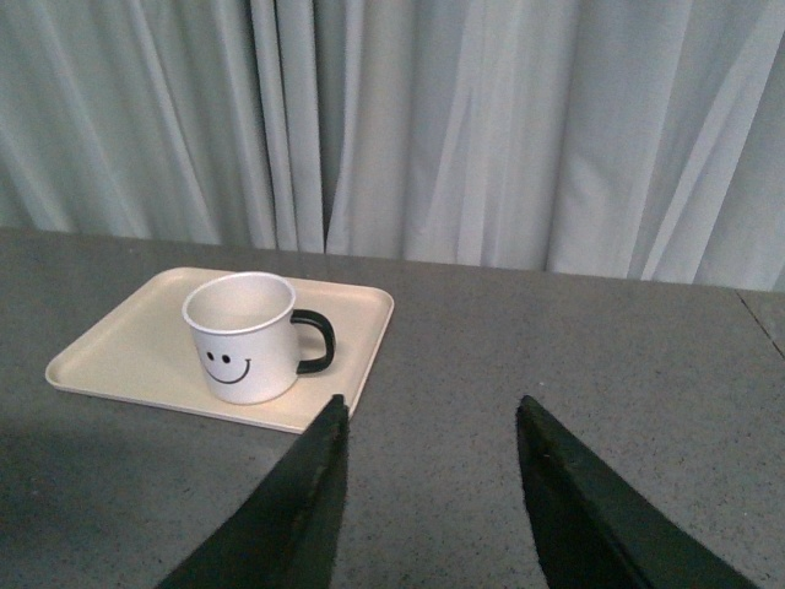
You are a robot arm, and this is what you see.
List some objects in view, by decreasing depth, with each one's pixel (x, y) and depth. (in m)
- white curtain: [631, 139]; 0.501 m
- beige tray: [142, 351]; 0.498 m
- white smiley mug: [244, 336]; 0.379 m

